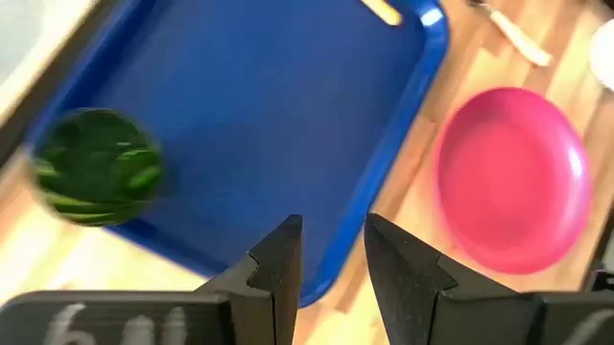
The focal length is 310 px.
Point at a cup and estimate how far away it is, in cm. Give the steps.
Location: (96, 177)
Opposite edges: (53, 125), (140, 211)
Span in pixels = √((140 - 53)² + (211 - 125)²) = 122 px
Physical span ≈ 8.8 cm
Depth = focal length · physical span / span in pixels = 310 · 8.8 / 122 = 22.4 cm
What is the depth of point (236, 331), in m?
0.04
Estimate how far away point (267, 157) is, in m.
0.38
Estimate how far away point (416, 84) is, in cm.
42.0
